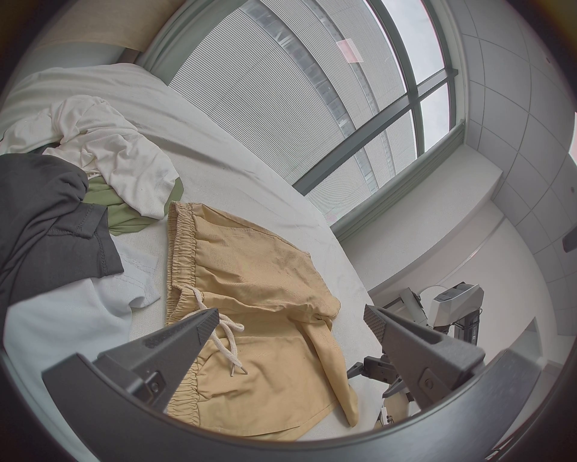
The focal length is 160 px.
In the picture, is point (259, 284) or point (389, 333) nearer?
point (389, 333)

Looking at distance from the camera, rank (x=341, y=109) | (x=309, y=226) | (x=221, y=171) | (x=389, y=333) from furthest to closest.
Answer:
1. (x=341, y=109)
2. (x=309, y=226)
3. (x=221, y=171)
4. (x=389, y=333)

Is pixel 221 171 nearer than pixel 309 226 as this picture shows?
Yes

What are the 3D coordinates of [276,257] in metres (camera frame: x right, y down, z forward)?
(-0.031, 0.066, 0.392)

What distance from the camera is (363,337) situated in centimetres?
48.4

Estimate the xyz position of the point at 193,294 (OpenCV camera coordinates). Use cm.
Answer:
(-10.6, 7.0, 14.8)

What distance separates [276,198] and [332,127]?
1001 mm

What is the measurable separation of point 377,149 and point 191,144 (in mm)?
1667

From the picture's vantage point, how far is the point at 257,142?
108.6cm

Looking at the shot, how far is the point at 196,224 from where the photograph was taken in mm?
209

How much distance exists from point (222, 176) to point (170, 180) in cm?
22.2

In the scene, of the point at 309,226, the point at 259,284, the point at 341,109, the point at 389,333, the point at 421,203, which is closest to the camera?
the point at 389,333

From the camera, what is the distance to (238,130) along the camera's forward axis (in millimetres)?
967

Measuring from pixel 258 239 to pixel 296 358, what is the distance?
0.268 m

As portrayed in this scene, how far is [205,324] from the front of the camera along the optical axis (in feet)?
0.233

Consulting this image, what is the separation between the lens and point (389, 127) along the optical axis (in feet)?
3.948

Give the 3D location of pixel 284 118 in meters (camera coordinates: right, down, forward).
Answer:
(-0.034, -0.849, 1.016)

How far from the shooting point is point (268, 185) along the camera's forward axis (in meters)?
0.746

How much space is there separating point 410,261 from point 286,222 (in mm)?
1823

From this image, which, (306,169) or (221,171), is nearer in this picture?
(221,171)

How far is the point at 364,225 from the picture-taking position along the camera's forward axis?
1986 millimetres

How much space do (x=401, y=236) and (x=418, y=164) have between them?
36.27 inches

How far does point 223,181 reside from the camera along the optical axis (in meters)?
0.416
